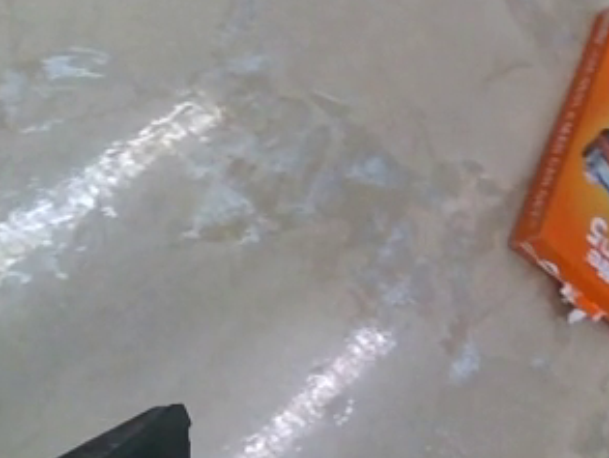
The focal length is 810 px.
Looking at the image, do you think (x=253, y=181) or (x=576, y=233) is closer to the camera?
(x=253, y=181)

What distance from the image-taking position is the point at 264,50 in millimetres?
370

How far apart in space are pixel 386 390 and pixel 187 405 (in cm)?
9.0

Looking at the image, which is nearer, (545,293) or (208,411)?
(208,411)

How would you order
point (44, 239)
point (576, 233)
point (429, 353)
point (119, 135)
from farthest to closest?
1. point (576, 233)
2. point (429, 353)
3. point (119, 135)
4. point (44, 239)

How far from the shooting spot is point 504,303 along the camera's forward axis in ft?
1.31

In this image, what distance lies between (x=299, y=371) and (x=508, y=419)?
115 mm

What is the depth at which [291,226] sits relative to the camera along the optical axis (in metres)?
0.36

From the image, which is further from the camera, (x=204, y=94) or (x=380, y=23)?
(x=380, y=23)

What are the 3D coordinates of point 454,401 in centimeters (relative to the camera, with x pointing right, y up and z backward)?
(7.1, -8.1, -37.4)

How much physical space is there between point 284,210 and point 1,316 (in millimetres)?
118

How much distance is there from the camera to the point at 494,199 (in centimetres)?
41.0

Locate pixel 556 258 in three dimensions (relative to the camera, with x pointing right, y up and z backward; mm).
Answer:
(126, -14, -393)

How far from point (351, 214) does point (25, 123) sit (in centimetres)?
13.5

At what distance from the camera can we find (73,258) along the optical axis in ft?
1.04

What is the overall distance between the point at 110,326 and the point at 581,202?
23.7cm

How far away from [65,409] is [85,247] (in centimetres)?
6.0

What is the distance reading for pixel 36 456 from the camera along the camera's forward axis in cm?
29.6

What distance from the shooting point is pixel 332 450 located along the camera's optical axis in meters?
0.34

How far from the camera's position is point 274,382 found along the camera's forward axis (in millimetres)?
338

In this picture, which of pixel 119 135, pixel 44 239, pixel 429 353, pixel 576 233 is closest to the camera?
pixel 44 239

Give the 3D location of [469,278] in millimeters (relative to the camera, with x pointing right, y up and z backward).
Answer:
(81, -24, -392)

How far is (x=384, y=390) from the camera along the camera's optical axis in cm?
35.9
